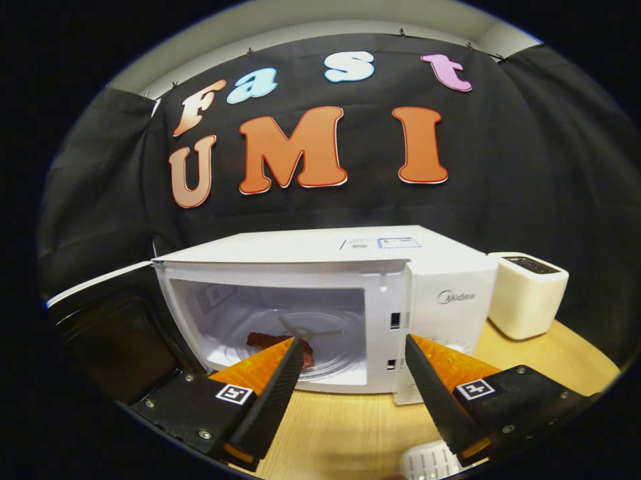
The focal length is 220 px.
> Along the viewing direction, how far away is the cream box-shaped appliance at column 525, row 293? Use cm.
22.9 centimeters.
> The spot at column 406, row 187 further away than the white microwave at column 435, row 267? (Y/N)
Y.
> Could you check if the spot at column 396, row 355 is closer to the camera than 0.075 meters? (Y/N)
N.
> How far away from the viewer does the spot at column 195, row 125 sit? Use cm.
64.6 centimeters.
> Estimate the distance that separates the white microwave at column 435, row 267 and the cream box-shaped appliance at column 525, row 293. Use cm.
28.9 centimeters.
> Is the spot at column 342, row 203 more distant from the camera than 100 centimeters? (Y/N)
N.
